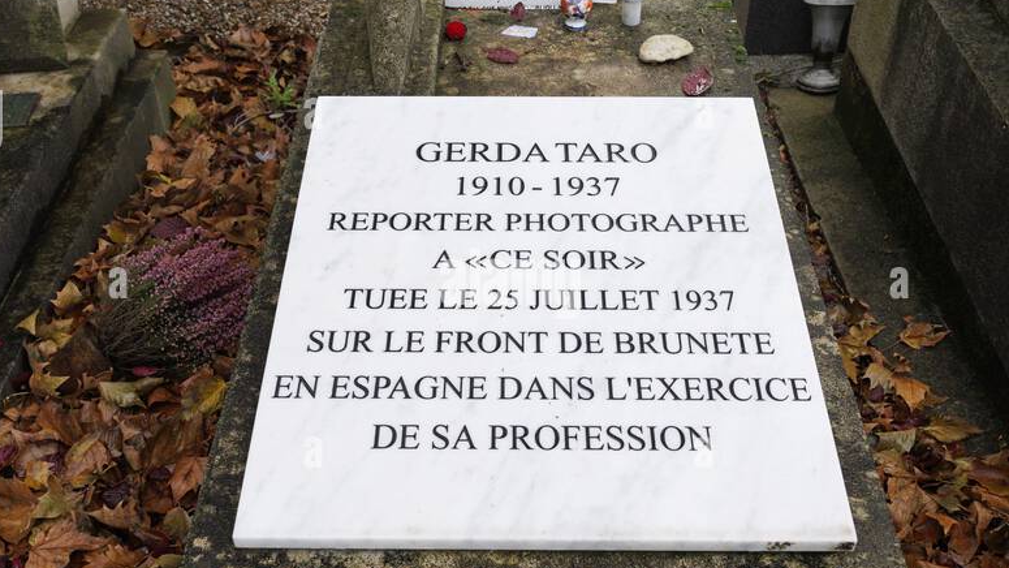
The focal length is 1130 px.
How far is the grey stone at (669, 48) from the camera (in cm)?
355.1
